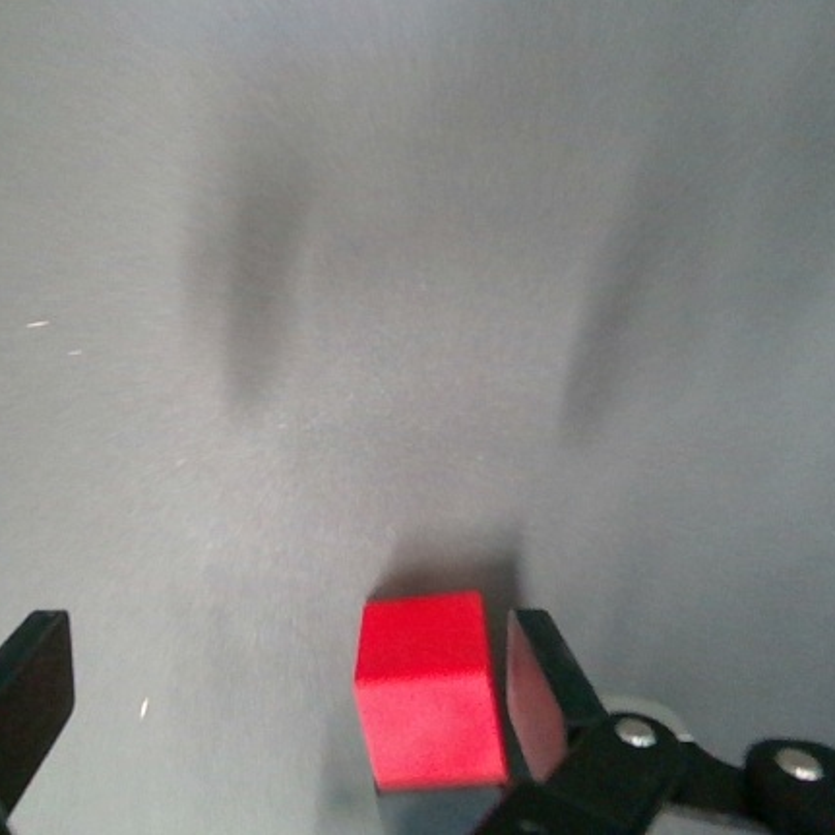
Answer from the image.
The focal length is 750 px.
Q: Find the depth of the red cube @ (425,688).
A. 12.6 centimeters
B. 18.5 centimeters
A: B
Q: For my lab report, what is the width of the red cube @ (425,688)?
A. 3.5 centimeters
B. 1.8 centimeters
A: A
